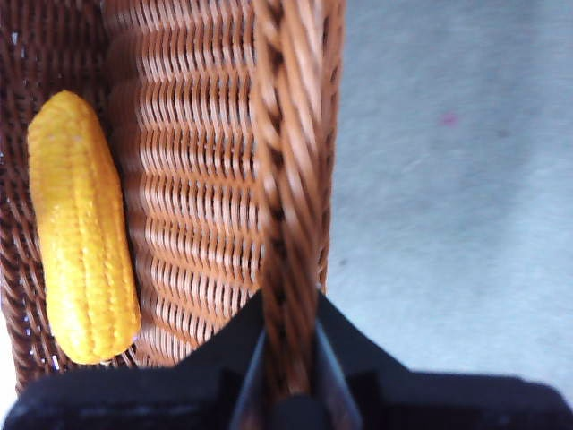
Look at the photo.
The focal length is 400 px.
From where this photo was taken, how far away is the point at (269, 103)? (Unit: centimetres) About 9.4 centimetres.
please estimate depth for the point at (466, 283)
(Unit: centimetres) It's 30.7 centimetres away.
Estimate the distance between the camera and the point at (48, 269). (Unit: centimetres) 19.3 centimetres.
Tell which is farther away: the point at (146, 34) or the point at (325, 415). I'd go with the point at (146, 34).
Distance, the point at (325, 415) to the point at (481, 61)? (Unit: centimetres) Around 28.6 centimetres, point to point.
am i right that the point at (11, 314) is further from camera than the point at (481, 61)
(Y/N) N
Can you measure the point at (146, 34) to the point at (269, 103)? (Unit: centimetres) Looks like 13.1 centimetres.
